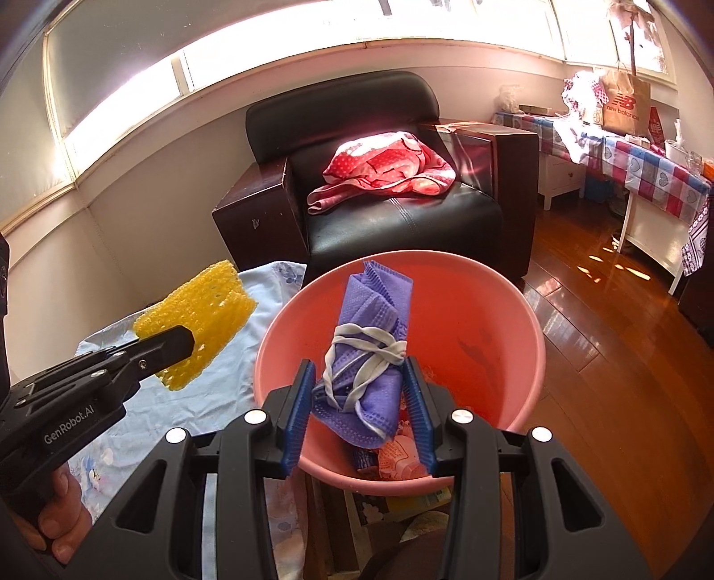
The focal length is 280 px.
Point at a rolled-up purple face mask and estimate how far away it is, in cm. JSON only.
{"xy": [355, 399], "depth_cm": 10.5}
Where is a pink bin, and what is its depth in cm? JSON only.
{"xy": [474, 337], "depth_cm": 27.7}
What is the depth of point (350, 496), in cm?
30.3
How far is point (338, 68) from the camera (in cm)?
90.2
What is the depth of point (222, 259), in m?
1.341
